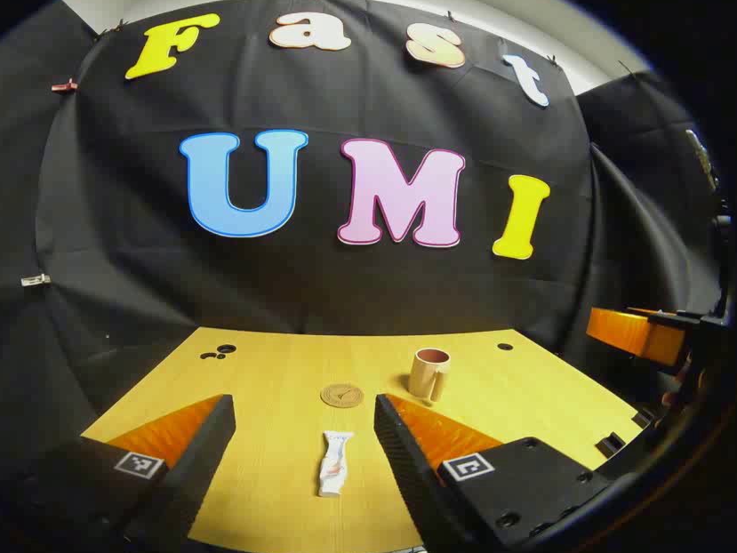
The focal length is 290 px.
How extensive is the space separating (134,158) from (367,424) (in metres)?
0.937

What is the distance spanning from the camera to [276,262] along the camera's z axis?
0.729m

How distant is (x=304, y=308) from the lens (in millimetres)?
789

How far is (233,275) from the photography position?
28.10 inches

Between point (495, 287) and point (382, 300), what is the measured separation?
39.0cm

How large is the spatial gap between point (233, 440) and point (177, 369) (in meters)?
0.270

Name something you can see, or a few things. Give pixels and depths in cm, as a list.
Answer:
- round brown coaster [343, 395]: 54.4 cm
- beige cup [428, 373]: 55.3 cm
- wooden desktop [273, 373]: 58.1 cm
- white toothpaste tube [333, 463]: 33.2 cm

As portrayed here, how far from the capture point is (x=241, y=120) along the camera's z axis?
57.8 cm

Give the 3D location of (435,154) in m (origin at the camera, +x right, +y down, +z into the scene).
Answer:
(0.198, -0.372, 0.703)

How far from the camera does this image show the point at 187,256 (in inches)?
26.31

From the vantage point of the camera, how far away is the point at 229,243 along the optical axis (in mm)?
681

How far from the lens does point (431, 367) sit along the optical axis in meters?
0.549

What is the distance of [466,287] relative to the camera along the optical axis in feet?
2.823

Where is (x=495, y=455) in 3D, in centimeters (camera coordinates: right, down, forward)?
(5.2, 7.3, 7.7)

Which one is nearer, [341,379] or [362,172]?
[341,379]

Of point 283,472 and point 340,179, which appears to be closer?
point 283,472

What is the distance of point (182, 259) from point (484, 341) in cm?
98.1
